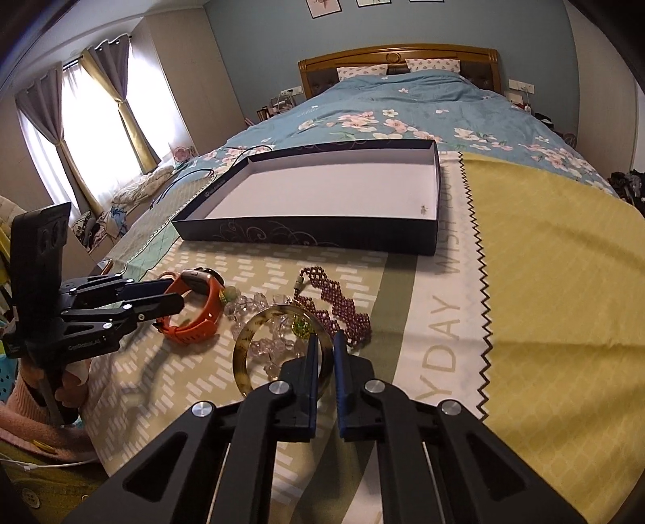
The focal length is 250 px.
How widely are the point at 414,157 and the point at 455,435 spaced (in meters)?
0.31

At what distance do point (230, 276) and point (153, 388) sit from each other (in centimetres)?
12.0

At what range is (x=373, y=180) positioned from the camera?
0.27 m

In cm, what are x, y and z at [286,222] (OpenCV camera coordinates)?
(-3.0, -4.6, 19.8)

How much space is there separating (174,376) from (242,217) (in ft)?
0.48

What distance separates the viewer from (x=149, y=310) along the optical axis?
152 millimetres

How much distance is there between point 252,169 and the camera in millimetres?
382

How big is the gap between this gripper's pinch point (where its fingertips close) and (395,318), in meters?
0.05

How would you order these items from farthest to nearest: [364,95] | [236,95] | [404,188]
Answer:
1. [236,95]
2. [364,95]
3. [404,188]

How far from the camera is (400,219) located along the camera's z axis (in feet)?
0.52

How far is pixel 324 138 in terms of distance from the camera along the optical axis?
0.57 metres

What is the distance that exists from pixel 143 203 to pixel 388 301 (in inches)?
92.00

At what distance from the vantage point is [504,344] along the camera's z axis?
0.362ft

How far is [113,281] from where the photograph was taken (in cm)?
17.2

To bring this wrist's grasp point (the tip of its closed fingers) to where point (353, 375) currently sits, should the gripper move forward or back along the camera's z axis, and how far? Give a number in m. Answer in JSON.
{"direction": "back", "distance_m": 0.047}

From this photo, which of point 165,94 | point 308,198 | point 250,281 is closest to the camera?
point 250,281

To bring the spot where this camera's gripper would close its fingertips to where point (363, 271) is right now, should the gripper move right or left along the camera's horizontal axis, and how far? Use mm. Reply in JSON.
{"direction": "right", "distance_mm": 27}

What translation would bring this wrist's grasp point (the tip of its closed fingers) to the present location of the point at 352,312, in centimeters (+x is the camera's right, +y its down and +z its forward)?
(1.7, -1.5, 2.5)

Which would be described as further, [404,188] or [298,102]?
[298,102]

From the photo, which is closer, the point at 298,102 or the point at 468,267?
the point at 468,267

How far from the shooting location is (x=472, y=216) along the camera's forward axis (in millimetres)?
191

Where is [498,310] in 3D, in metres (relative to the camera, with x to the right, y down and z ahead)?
(0.109, 0.020, 0.126)

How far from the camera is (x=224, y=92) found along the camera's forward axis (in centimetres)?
205.9

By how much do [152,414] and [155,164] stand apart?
8.917 ft

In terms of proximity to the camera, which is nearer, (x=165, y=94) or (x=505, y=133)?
(x=505, y=133)

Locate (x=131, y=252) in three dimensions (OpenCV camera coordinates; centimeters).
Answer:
(-32.8, -4.5, 32.7)

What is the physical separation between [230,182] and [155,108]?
2.64 meters
